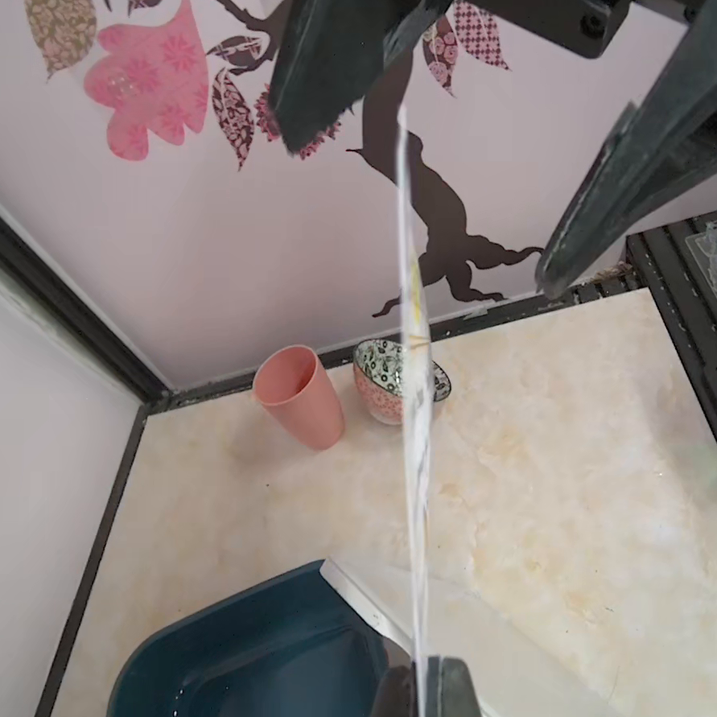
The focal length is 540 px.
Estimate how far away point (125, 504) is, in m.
0.700
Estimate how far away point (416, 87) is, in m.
0.554
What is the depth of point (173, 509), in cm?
67.1
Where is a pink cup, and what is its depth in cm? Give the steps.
Position in the image: (321, 418)
Edges: (267, 358), (342, 433)
Apparent span = √((342 − 267)² + (433 − 358)²) = 106 px
True span ≈ 11.7 cm
Depth = focal length × true span ÷ apparent span = 540 × 11.7 ÷ 106 = 59.6 cm
